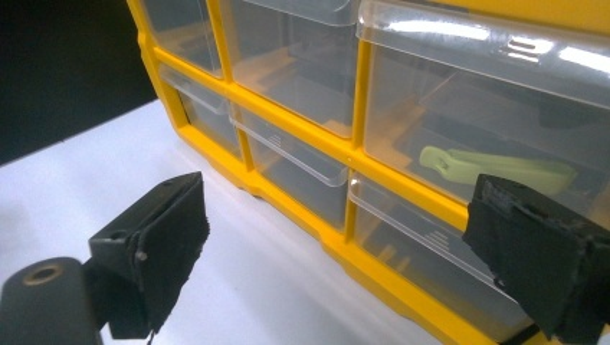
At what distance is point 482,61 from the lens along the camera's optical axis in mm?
101

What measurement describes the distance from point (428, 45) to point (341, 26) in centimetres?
4.4

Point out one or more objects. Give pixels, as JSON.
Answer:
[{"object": "green clip", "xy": [495, 173]}]

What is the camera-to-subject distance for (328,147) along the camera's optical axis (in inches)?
7.52

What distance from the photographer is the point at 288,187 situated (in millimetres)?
271

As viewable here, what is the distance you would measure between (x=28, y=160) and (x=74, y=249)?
17.8 centimetres

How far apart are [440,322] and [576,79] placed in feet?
0.543

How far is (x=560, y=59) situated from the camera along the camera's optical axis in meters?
0.088

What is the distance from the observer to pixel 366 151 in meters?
0.172

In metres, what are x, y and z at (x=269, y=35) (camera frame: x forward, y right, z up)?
(0.179, -0.019, 0.079)

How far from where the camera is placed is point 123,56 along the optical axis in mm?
415

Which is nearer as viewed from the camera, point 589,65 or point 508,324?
point 589,65

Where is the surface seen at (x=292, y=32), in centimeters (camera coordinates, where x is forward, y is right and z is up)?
(16.4, -0.6, 7.4)

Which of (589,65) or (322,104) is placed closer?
(589,65)

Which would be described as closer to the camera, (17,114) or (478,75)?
(478,75)

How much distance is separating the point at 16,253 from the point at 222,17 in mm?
282

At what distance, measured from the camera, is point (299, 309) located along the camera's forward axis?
0.233m

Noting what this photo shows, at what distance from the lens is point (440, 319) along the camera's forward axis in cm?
19.9
